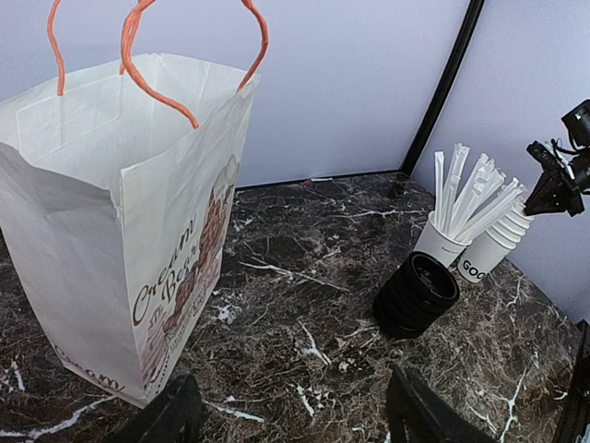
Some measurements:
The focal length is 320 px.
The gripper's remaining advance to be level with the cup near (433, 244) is 35.8cm.
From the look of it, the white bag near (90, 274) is 13.7cm from the camera.
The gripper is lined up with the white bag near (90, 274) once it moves 10.2cm to the left and 0.7cm up.
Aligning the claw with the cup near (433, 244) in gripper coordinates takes 23.2cm to the right and 13.7cm down.
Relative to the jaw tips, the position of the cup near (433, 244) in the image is higher.
